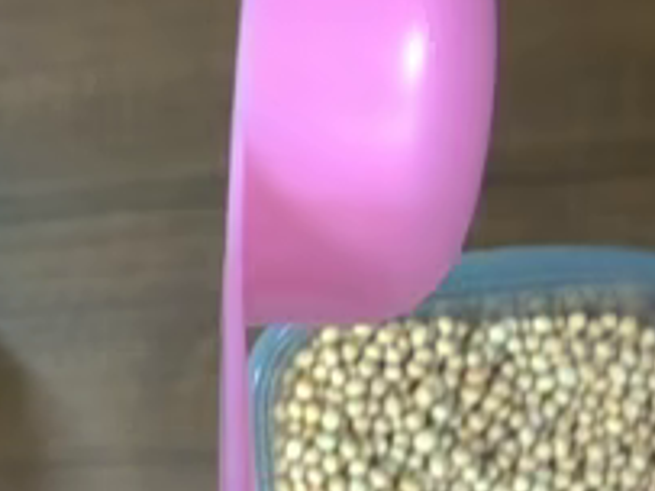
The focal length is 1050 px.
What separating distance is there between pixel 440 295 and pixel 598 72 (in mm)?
140

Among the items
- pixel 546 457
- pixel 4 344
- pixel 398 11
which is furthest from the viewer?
pixel 4 344

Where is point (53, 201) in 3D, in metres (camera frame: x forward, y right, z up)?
(0.424, -0.113, 0.018)

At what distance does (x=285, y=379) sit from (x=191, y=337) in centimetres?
7.7

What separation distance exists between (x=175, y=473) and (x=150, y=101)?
152 millimetres

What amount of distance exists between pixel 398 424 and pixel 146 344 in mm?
116

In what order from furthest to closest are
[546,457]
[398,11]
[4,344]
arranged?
[4,344]
[546,457]
[398,11]

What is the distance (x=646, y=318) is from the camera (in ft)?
1.18

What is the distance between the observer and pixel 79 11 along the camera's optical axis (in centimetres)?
44.6

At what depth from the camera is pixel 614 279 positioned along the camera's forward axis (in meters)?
0.33

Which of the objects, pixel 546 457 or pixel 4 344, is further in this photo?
pixel 4 344

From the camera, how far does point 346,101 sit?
11.5 centimetres

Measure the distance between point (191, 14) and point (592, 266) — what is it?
0.677 feet

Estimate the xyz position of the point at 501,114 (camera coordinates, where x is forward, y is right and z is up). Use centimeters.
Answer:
(42.3, 6.9, 5.2)

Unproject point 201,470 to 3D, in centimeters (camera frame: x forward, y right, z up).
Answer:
(39.5, -4.8, -8.5)

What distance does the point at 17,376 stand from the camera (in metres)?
0.41

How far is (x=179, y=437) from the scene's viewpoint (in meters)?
0.40

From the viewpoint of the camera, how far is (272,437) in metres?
0.33

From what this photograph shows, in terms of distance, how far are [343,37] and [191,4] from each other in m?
0.34

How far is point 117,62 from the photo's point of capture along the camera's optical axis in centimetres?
43.8

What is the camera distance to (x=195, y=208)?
421 millimetres

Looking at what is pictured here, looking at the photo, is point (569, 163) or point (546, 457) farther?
point (569, 163)
